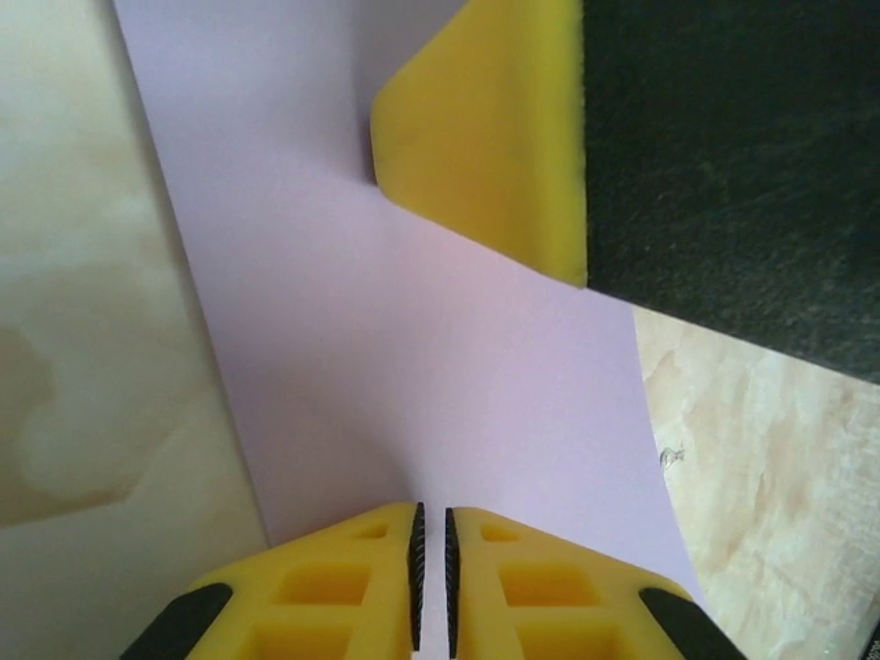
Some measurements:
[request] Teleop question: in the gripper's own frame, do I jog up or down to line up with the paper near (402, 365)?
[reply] Up.
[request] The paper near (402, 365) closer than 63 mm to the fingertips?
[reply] Yes.
